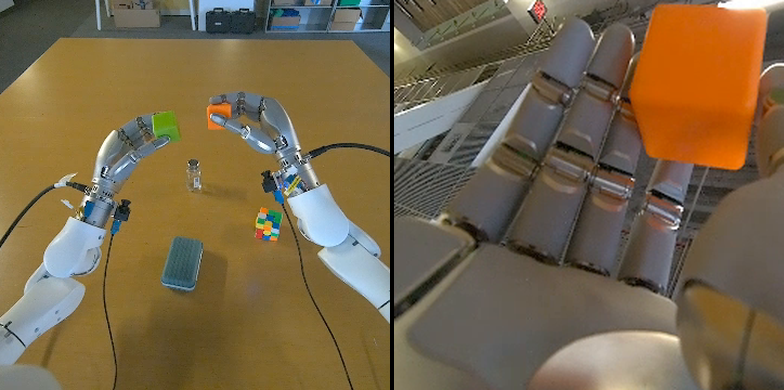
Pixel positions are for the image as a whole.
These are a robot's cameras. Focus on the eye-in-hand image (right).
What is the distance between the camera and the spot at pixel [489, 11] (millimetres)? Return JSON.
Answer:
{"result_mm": 6184}
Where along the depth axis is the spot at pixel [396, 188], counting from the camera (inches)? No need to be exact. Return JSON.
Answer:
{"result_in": 186}
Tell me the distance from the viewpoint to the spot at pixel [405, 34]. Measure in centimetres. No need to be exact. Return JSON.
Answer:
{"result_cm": 781}
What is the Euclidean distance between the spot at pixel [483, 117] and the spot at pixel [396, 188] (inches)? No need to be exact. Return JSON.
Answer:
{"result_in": 55}
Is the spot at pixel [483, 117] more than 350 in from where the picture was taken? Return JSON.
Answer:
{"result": false}
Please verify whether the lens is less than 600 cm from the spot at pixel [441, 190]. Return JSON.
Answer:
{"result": true}
